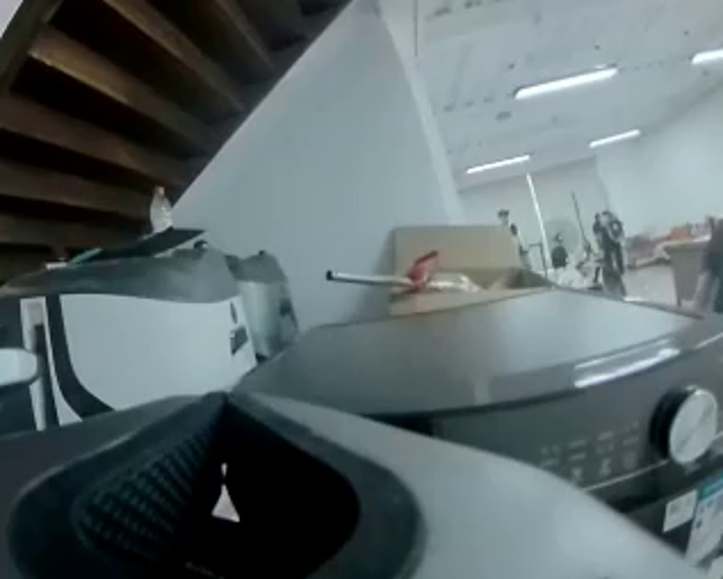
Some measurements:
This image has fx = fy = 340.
**Question:** Tell me the distance between the camera and the surface at [87, 306]. Report lengths in m.
**Answer:** 0.49

**Question:** From where this photo was taken, how far away is the surface at [112, 178] (m)?
**Answer:** 1.33

**Question:** Depth to the surface at [518, 183], please. Report lengths in m.
**Answer:** 5.23

**Question:** With the surface at [49, 302] as zero, what's the depth of the surface at [188, 49] (m)?
**Answer:** 0.61

**Question:** What is the depth value of the surface at [222, 117] (m)?
**Answer:** 1.63

